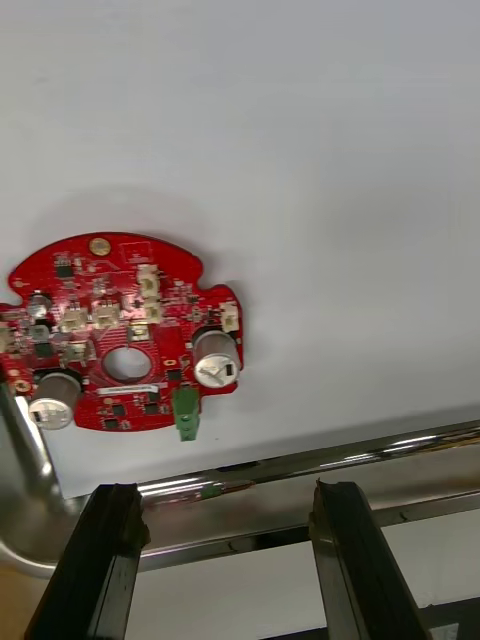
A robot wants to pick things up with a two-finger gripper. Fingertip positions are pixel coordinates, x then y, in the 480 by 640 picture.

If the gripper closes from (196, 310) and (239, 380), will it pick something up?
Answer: Yes

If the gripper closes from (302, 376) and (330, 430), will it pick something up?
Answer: No

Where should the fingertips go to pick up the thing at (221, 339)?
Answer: [[176, 391], [261, 304]]

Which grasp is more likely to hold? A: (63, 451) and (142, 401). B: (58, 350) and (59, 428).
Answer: B

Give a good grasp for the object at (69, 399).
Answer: [[23, 423], [97, 362]]

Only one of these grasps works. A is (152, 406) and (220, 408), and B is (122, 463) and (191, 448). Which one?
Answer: A

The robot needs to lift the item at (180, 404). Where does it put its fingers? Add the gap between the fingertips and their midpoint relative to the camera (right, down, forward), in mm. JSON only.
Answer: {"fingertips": [[149, 411], [225, 404]], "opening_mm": 32, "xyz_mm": [-18, 40, 162]}

